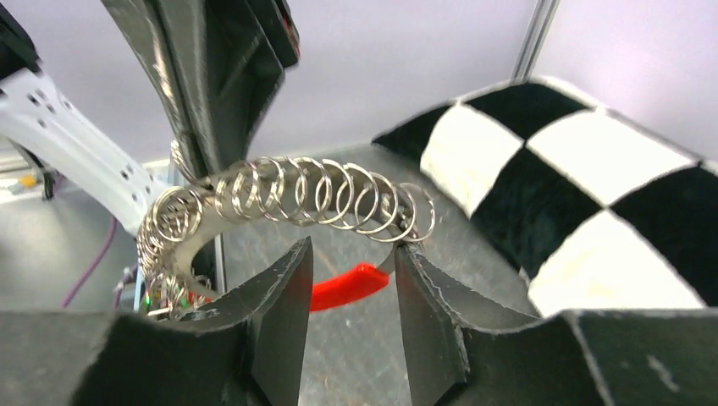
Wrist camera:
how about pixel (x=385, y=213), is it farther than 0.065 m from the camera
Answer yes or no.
Yes.
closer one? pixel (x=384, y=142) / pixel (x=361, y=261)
Pixel (x=361, y=261).
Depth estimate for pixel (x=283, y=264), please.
About 0.112 m.
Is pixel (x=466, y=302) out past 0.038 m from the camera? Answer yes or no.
Yes.
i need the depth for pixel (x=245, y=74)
About 0.171 m.
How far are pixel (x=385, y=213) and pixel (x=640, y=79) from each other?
About 0.717 m.
